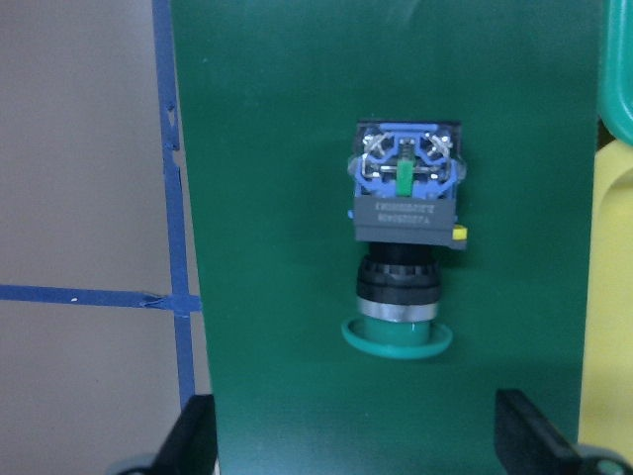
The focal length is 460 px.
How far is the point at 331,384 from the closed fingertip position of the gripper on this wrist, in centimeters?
3.2

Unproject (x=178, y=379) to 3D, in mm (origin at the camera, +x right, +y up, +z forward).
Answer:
(-87, -87, 275)

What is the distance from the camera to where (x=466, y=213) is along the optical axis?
0.557 ft

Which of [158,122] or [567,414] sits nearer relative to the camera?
[567,414]

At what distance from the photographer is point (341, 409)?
192 millimetres

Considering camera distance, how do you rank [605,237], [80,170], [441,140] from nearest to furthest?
[441,140]
[605,237]
[80,170]

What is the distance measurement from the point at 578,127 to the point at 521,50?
33mm

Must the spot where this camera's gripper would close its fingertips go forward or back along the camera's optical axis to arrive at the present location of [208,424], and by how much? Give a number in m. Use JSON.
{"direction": "back", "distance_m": 0.024}

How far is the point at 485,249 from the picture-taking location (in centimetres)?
17.1

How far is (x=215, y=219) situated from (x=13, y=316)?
18.9cm

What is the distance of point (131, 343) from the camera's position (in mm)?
275

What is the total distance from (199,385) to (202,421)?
154 millimetres

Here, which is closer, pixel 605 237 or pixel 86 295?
pixel 605 237

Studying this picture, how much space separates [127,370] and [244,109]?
0.626 ft

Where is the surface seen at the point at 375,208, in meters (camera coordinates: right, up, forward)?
(0.017, 0.008, 0.148)

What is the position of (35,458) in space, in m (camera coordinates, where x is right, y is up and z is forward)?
(-0.192, -0.150, 0.303)

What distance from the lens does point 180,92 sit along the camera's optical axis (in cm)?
17.4

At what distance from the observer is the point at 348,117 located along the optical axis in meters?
0.169

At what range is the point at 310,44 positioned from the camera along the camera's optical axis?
0.543ft

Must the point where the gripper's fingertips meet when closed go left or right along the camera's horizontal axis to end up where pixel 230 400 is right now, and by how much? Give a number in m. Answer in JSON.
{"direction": "left", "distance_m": 0.050}

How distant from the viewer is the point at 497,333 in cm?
17.7

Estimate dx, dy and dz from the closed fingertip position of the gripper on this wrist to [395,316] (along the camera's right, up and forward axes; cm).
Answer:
(1.4, 3.3, -0.6)

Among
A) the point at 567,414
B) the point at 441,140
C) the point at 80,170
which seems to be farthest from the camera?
the point at 80,170

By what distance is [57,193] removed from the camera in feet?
0.861

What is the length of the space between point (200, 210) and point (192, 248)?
0.080 metres

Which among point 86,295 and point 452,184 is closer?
point 452,184

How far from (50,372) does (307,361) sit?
0.195 metres
